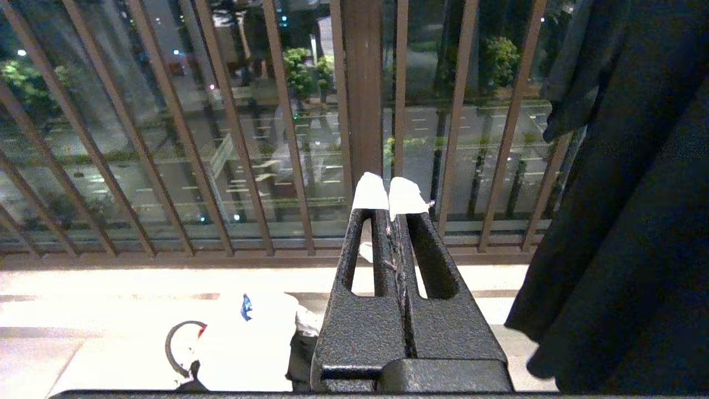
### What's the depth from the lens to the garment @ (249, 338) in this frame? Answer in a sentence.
Along the camera's viewing axis, the garment @ (249, 338) is 762 millimeters out.

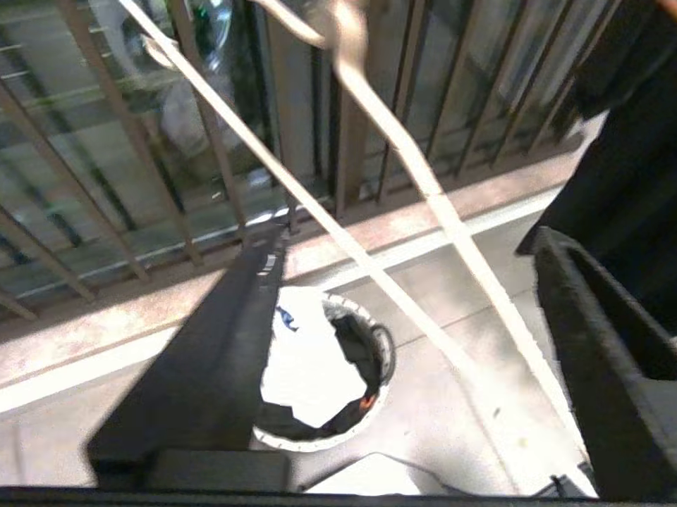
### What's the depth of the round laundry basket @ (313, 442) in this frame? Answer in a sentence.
Along the camera's viewing axis, the round laundry basket @ (313, 442) is 978 millimeters out.

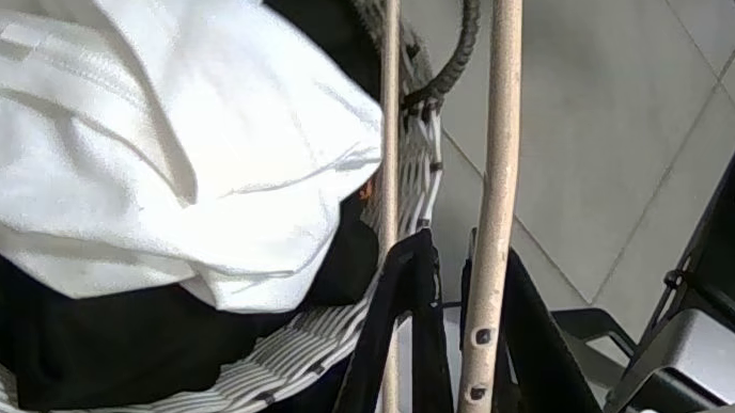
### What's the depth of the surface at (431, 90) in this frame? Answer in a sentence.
Along the camera's viewing axis, the surface at (431, 90) is 482 millimeters out.

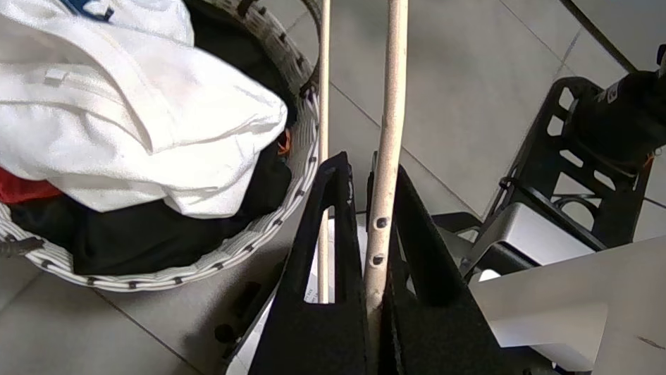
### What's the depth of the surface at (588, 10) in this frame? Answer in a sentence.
Along the camera's viewing axis, the surface at (588, 10) is 1343 millimeters out.

